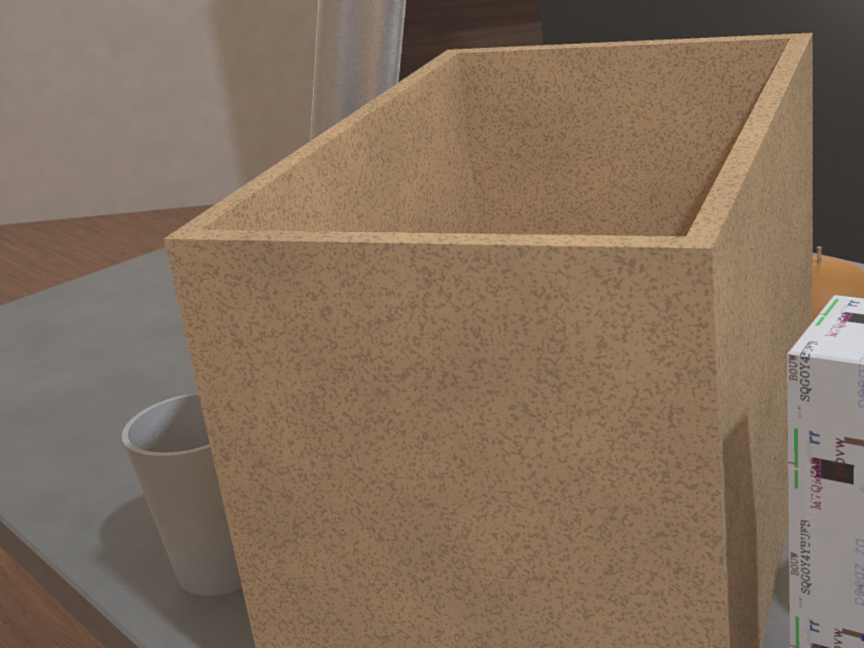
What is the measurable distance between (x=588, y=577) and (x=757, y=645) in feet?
0.385

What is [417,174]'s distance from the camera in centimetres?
64.8

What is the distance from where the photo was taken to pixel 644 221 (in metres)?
0.696

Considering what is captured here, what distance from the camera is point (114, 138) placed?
3.289 m

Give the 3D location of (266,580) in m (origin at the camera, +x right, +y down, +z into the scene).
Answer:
(-0.069, 0.106, 0.512)

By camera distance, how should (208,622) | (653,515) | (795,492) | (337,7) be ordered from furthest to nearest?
(337,7), (208,622), (653,515), (795,492)

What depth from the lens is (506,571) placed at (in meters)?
0.463

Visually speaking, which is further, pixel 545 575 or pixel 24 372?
pixel 24 372

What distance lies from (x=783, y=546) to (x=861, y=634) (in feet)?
0.663

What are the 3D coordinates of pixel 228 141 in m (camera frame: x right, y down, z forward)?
(-0.538, -0.482, 3.268)

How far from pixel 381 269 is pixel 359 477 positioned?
8.9 cm

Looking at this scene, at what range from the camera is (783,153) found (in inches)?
21.18

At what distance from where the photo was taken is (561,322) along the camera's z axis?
410 millimetres

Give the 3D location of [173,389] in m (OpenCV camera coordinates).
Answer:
(-0.179, 0.045, 0.856)

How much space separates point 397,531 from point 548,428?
0.269ft

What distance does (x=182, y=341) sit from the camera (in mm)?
932

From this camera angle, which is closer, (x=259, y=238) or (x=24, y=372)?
(x=259, y=238)

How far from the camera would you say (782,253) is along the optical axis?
55.0cm

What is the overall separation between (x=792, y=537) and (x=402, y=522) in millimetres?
146

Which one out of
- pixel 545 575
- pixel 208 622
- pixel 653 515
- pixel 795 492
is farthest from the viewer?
pixel 208 622

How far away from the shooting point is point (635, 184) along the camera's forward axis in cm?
68.9

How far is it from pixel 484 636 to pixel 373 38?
1.373 ft

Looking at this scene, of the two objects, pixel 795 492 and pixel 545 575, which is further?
pixel 545 575
